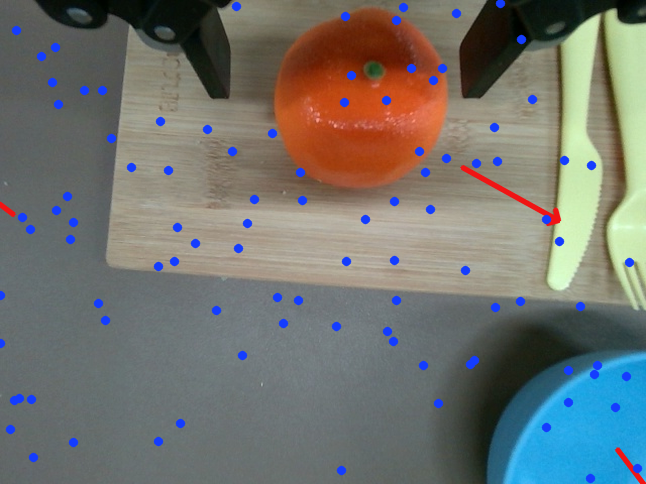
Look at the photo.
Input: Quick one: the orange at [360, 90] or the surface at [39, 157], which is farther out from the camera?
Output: the surface at [39, 157]
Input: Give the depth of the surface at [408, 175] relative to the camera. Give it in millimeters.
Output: around 203 millimeters
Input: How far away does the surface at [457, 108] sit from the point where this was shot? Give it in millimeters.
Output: around 204 millimeters
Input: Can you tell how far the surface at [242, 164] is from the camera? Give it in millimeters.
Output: around 205 millimeters
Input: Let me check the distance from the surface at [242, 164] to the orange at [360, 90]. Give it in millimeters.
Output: around 82 millimeters
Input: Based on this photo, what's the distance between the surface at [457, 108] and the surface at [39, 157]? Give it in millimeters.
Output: around 232 millimeters
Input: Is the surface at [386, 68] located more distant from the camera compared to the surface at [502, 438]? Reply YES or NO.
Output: NO
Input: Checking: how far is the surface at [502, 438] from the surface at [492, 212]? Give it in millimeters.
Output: around 106 millimeters
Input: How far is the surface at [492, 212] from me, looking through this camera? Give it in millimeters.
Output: around 201 millimeters
